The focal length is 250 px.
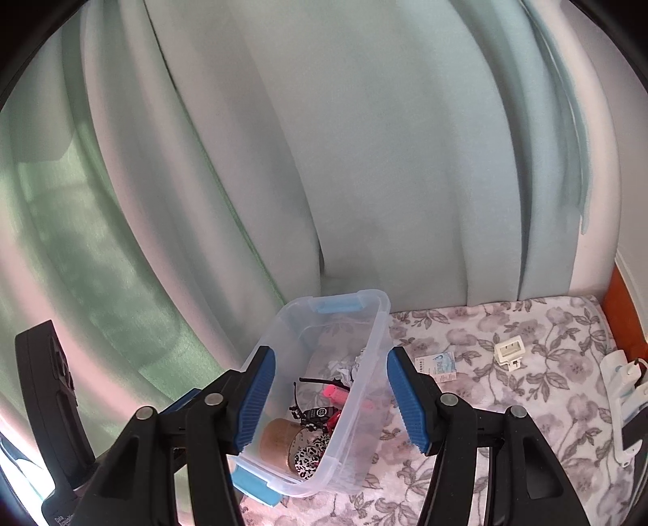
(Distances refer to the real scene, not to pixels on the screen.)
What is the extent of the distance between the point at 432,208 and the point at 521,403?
33.0 centimetres

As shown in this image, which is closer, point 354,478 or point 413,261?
point 354,478

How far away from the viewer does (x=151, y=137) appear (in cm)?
26.5

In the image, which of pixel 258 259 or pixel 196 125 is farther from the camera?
pixel 258 259

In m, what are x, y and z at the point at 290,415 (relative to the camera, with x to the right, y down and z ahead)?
(-0.074, 0.248, 0.425)

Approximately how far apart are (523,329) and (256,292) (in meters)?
0.507

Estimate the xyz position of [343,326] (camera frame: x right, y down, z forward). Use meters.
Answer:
(0.025, 0.075, 0.451)

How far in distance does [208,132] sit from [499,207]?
1.528ft

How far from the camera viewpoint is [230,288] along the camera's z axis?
1.370 feet

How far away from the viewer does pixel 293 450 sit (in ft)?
0.973

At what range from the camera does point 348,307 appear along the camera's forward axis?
1.350 ft

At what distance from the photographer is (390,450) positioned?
308 millimetres

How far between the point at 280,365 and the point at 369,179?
343 mm

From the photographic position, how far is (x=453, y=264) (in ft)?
1.313

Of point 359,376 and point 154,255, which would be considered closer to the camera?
point 359,376

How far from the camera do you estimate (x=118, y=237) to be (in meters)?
0.286

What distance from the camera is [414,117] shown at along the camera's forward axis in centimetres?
25.1

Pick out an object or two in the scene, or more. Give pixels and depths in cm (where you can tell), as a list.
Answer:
- black strap [320,413]: 38.6 cm
- small printed packet [440,364]: 36.7 cm
- bin [381,324]: 31.9 cm
- bedspread [555,398]
- pale green curtain [365,162]: 31.0 cm
- white plug adapter [510,350]: 31.5 cm
